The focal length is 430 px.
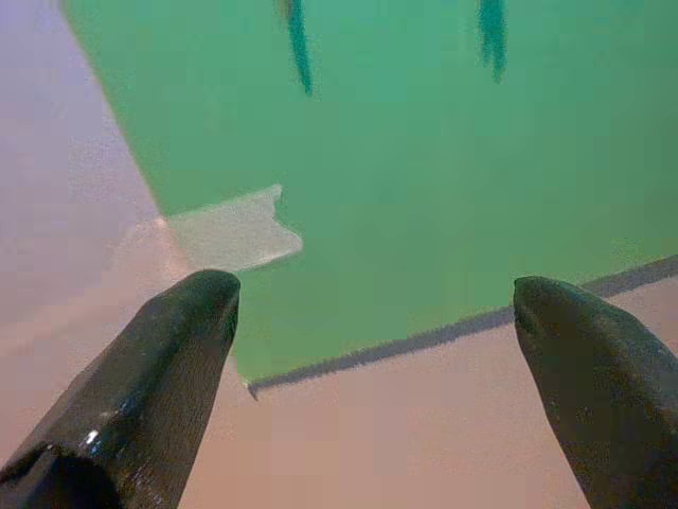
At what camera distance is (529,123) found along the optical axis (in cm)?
25.5

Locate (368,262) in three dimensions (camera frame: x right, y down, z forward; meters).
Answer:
(0.017, 0.006, 0.286)

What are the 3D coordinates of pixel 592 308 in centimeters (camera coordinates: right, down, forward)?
(4.5, 1.0, 7.7)

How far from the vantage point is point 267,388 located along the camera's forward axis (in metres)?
0.334

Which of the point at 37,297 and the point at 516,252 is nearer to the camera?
the point at 37,297

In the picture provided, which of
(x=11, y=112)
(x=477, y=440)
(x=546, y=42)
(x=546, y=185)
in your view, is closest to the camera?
(x=11, y=112)

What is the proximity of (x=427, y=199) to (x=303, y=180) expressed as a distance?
0.258ft

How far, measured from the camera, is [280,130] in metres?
0.229

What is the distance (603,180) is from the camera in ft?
0.943

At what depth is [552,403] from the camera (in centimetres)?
8.5

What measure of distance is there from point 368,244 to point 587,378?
20.9 cm

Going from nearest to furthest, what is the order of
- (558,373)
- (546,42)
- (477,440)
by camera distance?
(558,373) → (546,42) → (477,440)

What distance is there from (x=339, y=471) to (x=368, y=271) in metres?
0.236

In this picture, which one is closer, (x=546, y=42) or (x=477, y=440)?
(x=546, y=42)

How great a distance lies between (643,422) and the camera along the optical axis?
61 mm

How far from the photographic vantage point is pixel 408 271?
0.976ft

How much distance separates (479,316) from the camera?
33.7 cm

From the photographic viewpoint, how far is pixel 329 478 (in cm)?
42.1

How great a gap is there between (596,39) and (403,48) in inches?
4.41

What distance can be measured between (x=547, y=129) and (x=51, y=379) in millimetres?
358

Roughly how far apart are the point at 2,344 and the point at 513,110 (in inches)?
13.37

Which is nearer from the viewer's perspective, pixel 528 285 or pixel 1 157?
pixel 528 285

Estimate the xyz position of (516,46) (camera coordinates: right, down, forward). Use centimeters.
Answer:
(9.3, -11.1, 22.9)
